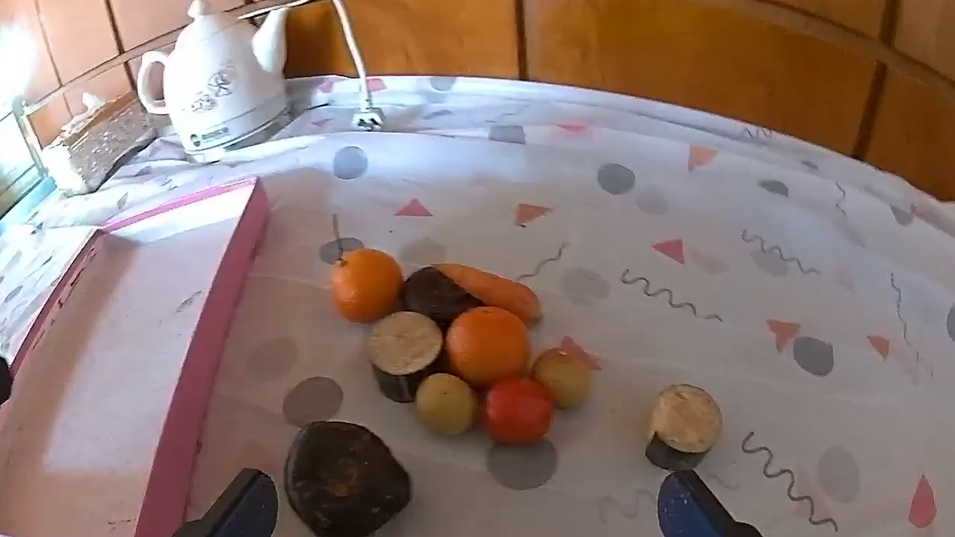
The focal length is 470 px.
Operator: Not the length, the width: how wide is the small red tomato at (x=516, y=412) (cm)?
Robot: ~3.0 centimeters
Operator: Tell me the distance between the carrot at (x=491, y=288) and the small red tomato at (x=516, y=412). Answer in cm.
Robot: ~6.9 centimeters
